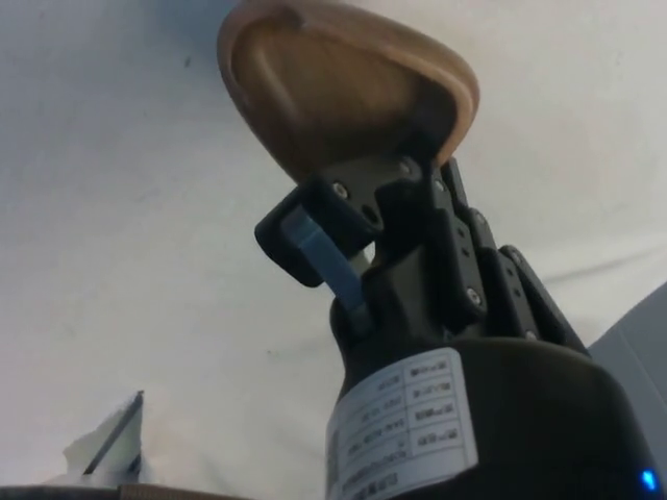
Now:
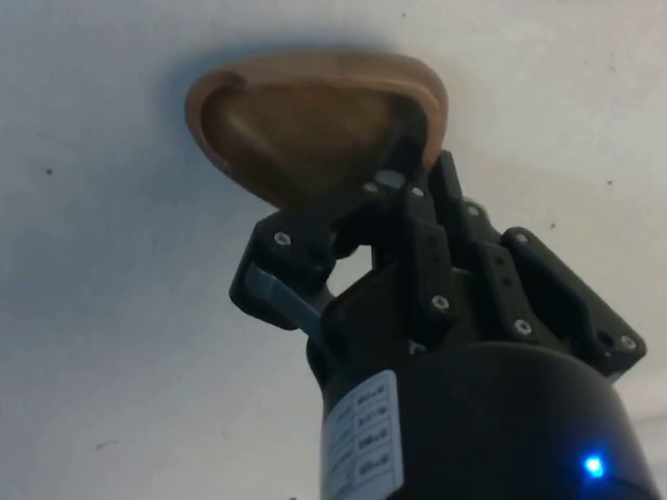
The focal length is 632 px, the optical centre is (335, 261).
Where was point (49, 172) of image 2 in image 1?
out of view
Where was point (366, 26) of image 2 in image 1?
out of view
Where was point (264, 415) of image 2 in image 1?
[120, 312]
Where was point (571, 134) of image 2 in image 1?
[446, 33]
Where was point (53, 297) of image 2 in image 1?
out of view
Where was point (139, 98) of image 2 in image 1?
out of view
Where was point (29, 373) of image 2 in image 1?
out of view
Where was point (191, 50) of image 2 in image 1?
out of view
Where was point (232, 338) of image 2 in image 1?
[90, 230]
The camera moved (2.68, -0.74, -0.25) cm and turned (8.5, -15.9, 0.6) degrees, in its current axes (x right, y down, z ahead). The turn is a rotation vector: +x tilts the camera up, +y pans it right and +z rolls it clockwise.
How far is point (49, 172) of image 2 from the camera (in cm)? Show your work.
In image 1: out of view, so can't triangulate
Depth ≈ 27.6 cm
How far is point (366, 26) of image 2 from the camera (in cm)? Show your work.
In image 1: out of view, so can't triangulate
Depth ≈ 24.7 cm
